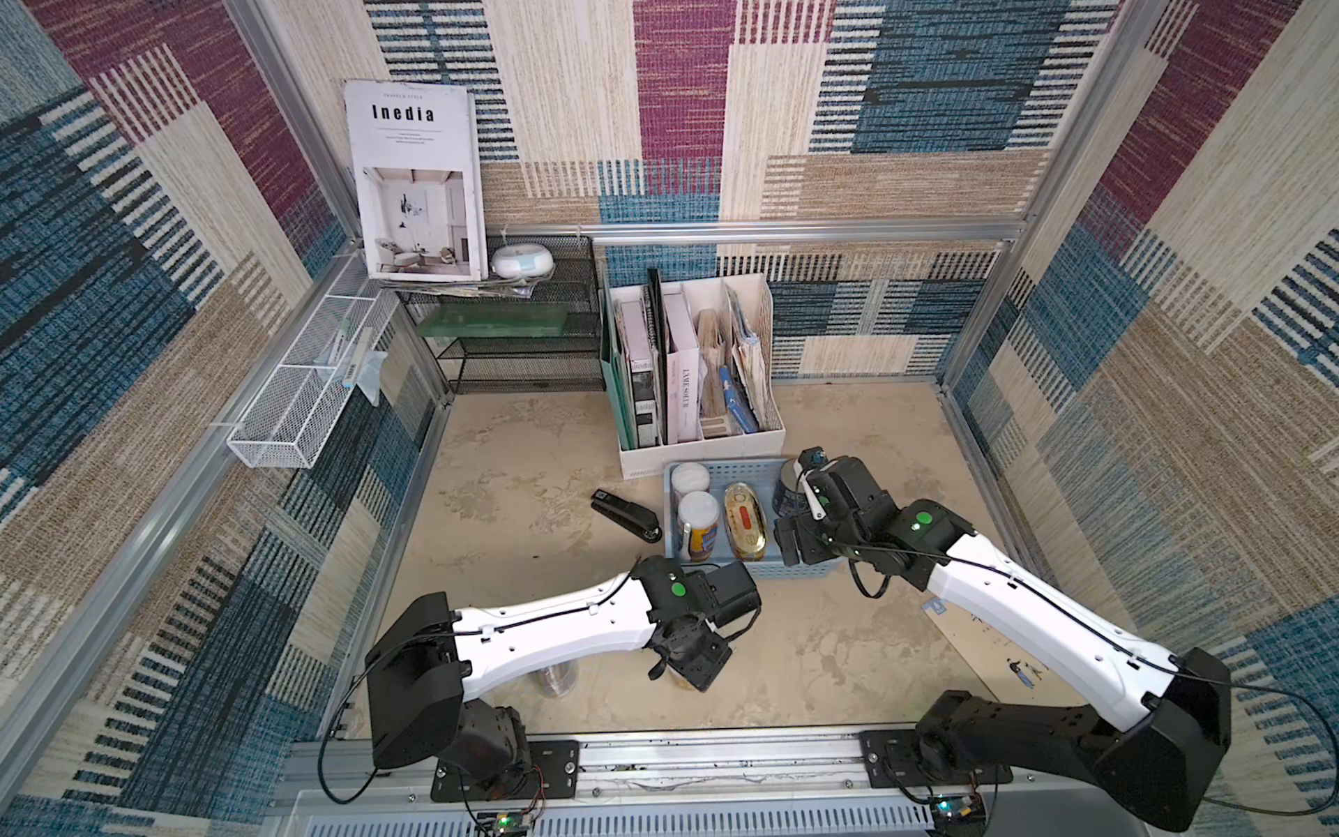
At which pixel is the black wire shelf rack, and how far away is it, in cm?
(554, 335), 96.2 cm
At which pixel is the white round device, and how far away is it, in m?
(510, 260), 0.897 m
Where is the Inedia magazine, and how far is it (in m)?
(421, 170), 0.783 m
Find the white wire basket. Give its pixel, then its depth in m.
(282, 426), 0.711 m
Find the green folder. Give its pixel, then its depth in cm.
(618, 375), 86.7 cm
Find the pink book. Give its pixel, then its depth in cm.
(681, 332), 96.4 cm
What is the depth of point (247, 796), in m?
0.694
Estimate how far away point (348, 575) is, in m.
0.910
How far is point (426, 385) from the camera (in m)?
1.207
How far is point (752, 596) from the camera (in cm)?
60.9
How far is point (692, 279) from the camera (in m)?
1.063
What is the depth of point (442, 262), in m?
0.822
